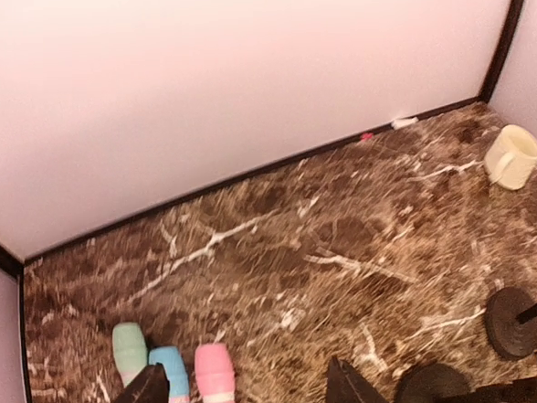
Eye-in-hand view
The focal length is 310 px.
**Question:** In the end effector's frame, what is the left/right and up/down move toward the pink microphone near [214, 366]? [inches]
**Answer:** 1.3 left, then 7.8 down

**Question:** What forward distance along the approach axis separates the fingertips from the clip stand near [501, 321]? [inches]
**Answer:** 6.4

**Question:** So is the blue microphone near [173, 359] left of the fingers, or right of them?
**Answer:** left

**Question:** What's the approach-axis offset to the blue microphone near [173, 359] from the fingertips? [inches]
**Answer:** 6.8

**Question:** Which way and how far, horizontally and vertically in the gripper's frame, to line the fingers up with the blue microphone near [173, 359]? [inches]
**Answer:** 3.2 left, then 8.1 down

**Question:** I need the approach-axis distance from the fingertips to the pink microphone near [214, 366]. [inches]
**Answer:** 6.3

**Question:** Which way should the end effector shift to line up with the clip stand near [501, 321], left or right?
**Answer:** right

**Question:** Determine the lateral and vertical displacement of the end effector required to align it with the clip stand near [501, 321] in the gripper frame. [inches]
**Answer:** 14.2 right, then 7.0 down

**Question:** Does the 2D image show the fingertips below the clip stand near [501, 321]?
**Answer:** yes

